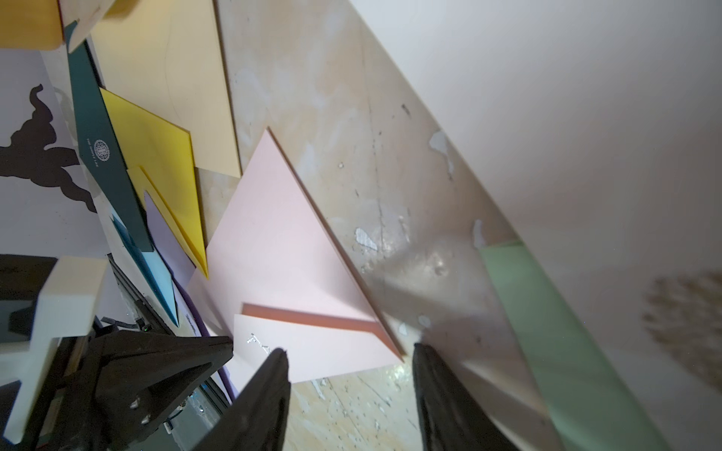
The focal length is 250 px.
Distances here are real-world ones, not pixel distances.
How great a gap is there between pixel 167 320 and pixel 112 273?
1.251 ft

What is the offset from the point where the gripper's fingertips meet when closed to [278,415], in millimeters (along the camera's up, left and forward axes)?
(-12, 25, -10)

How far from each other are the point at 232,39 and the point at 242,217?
0.280 ft

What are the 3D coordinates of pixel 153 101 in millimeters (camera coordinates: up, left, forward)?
(79, 145, 184)

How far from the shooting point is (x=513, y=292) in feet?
0.233

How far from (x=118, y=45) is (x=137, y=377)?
231mm

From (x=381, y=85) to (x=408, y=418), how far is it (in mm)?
127

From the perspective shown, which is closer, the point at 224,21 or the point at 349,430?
the point at 224,21

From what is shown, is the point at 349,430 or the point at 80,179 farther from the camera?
the point at 80,179

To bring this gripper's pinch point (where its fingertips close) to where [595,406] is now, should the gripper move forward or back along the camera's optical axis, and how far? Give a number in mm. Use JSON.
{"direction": "back", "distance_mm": 30}

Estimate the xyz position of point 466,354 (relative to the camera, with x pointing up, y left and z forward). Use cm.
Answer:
(-4.4, -3.9, 8.7)

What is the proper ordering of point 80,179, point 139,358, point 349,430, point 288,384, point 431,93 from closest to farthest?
point 431,93
point 288,384
point 349,430
point 139,358
point 80,179

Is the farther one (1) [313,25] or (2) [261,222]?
(2) [261,222]

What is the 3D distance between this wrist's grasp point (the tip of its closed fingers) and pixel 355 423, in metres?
0.070

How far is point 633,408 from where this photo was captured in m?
0.061

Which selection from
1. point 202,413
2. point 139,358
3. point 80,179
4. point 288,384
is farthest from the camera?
point 80,179

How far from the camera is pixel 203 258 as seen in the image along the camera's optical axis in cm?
20.5

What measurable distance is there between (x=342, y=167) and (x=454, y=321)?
65 mm

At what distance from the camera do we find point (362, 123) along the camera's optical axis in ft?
0.283

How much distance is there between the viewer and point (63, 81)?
1.178 feet

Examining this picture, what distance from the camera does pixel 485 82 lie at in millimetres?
62

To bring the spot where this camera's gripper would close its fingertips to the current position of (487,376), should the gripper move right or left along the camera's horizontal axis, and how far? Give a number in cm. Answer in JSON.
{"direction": "right", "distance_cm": 4.4}

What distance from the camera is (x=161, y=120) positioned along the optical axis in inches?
7.10

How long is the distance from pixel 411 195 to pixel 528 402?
0.069 m

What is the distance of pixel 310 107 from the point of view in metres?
0.098

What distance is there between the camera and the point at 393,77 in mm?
76

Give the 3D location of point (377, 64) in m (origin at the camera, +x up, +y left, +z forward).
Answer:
(0.044, -0.008, 0.077)
